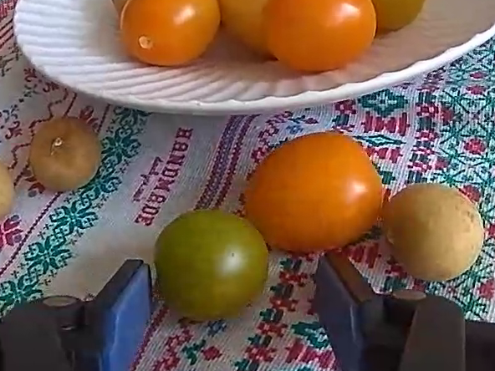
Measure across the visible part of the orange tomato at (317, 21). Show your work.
True span ≈ 3.5 cm
Endpoints: (265, 35), (373, 8)
Span in pixels = sqrt((373 - 265)^2 + (35 - 8)^2) = 111 px
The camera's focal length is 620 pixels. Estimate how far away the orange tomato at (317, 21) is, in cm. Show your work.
Depth = focal length * true span / span in pixels = 620 * 3.5 / 111 = 19.5 cm
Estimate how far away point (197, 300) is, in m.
0.146
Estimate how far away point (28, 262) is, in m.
0.192
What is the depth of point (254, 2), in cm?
20.7
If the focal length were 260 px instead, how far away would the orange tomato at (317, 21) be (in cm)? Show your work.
Depth = focal length * true span / span in pixels = 260 * 3.5 / 111 = 8.2 cm
